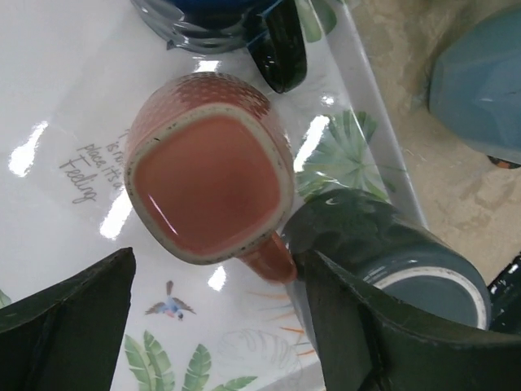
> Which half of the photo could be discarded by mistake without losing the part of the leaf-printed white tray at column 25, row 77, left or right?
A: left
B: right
B
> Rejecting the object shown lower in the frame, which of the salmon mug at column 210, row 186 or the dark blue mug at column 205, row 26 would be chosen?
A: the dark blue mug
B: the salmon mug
A
